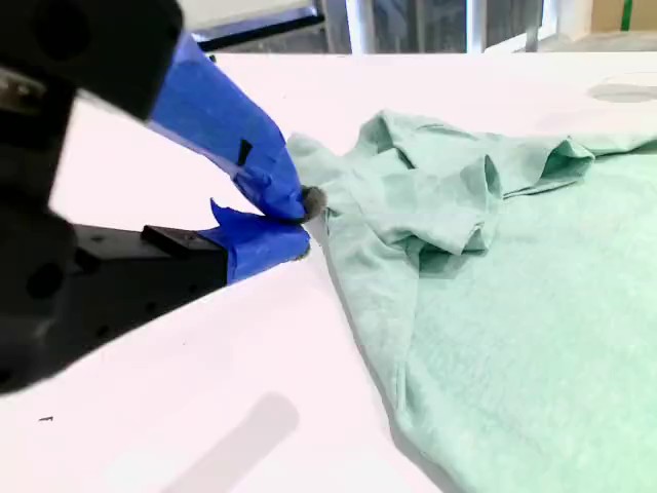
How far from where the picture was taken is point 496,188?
17.6cm

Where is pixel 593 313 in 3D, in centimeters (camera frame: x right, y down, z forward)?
(8.4, 2.0, 12.8)

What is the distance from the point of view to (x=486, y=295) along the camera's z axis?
142 millimetres

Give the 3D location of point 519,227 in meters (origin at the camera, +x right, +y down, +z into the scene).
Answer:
(0.076, -0.010, 0.162)

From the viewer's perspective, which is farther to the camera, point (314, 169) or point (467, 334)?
point (314, 169)

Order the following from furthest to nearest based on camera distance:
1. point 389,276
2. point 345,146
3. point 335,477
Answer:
point 345,146, point 389,276, point 335,477

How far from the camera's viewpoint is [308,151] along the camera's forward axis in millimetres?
212

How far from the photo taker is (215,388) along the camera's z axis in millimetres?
144

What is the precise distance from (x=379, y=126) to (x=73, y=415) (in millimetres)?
216

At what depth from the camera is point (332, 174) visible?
200mm

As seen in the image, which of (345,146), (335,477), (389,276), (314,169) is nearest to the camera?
(335,477)

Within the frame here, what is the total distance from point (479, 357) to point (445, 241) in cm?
4.3

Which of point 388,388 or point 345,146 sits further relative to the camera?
point 345,146

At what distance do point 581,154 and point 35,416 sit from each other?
0.253m

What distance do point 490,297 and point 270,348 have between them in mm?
83

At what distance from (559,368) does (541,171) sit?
0.102m

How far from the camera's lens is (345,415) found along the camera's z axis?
126 millimetres

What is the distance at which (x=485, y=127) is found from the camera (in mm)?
263

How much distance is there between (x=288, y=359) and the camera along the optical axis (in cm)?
14.9

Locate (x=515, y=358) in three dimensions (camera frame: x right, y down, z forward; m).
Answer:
(0.056, 0.032, 0.122)

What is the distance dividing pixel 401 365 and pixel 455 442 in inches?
1.08

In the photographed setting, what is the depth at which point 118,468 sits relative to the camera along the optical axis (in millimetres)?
123

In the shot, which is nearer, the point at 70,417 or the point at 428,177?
the point at 70,417
